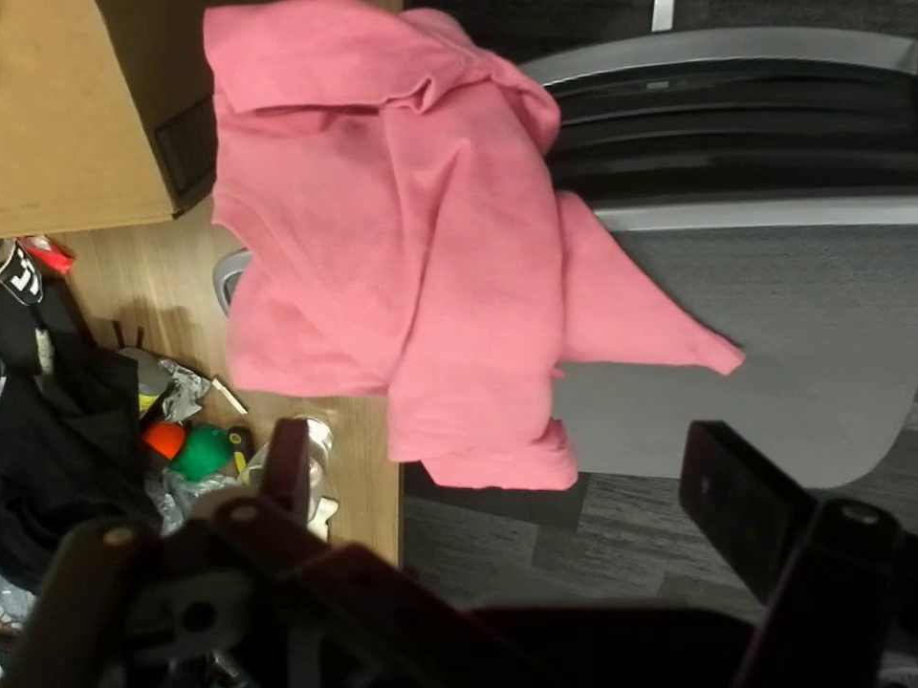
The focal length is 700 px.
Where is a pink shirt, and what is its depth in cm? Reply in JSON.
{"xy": [442, 278], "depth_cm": 24.1}
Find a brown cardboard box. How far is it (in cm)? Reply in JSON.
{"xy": [54, 144], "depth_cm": 37.9}
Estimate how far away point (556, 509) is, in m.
1.788
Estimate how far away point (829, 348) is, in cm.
23.5
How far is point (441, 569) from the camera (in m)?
2.059
